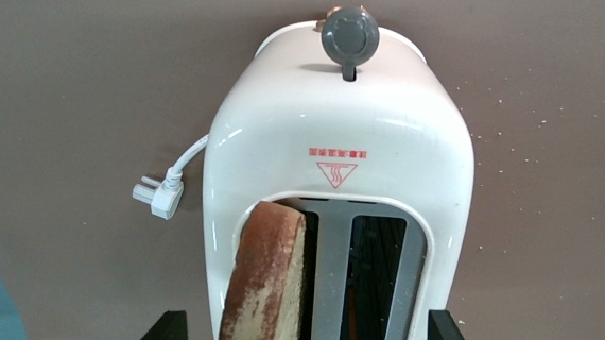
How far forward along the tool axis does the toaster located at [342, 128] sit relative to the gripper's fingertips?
0.9 cm ahead.
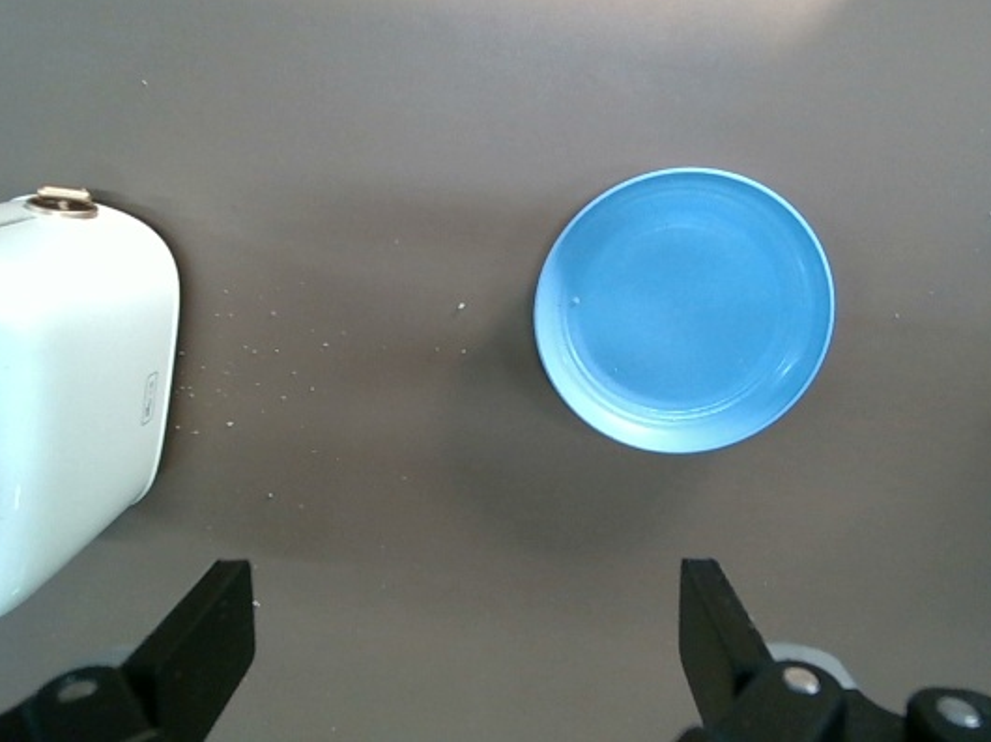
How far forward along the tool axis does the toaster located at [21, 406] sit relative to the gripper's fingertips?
20.2 cm ahead.
